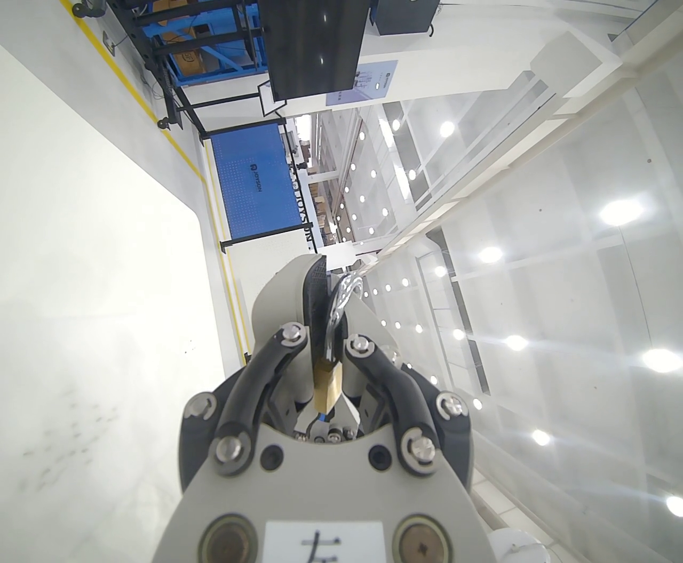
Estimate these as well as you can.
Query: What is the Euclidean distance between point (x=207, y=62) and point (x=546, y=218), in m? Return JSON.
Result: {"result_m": 7.01}
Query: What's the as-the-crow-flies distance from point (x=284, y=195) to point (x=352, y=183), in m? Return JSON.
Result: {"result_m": 8.30}
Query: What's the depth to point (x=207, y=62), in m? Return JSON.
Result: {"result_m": 2.38}
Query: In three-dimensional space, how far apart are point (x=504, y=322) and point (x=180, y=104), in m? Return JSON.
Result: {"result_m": 8.44}
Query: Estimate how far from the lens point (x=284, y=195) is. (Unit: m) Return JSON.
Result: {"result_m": 3.16}
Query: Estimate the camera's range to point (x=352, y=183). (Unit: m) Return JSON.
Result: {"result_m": 10.73}
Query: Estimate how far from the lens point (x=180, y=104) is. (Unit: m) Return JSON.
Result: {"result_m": 2.52}
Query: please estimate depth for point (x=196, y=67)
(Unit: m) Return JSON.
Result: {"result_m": 2.33}
